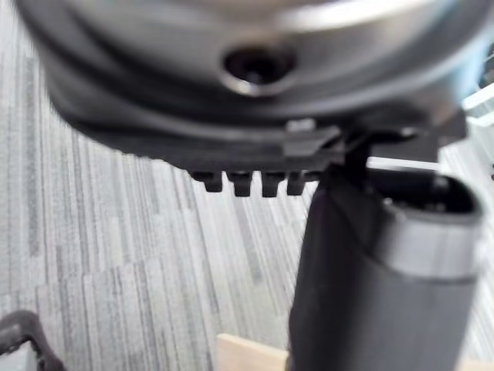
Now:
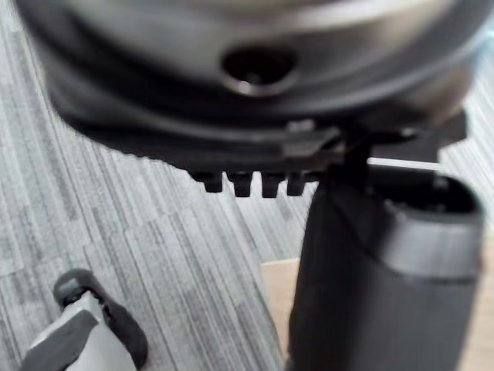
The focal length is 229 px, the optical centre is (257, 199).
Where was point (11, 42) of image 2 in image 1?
[24, 66]
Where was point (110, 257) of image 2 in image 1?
[61, 303]
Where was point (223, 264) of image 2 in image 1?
[179, 326]
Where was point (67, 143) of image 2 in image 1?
[51, 174]
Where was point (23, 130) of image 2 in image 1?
[10, 154]
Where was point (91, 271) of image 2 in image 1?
[37, 315]
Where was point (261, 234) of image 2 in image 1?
[226, 297]
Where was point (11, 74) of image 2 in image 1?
[15, 97]
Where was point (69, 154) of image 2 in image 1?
[50, 187]
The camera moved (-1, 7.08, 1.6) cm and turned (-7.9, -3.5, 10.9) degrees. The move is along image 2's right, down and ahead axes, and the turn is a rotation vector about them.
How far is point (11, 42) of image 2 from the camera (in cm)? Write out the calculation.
Same point in image 1: (24, 66)
Lens distortion: too large to triangulate
Depth ≈ 43.5 cm
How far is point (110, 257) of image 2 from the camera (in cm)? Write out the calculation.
Same point in image 1: (61, 303)
Lens distortion: small
Without the rotation = (61, 303) rotated by (7.9, 3.5, -10.9) degrees = (112, 293)
Disparity in y = 293 - 257 = 36 px
Pixels from centre = 293 - 199 = 94 px
Depth = (focal length · move down - pixels from centre · move ahead) / disparity = (229 · 7.08 - 94 · 1.6) / 36 = (1621.32 - 150.4) / 36 = 1470.92 / 36 = 40.9 cm
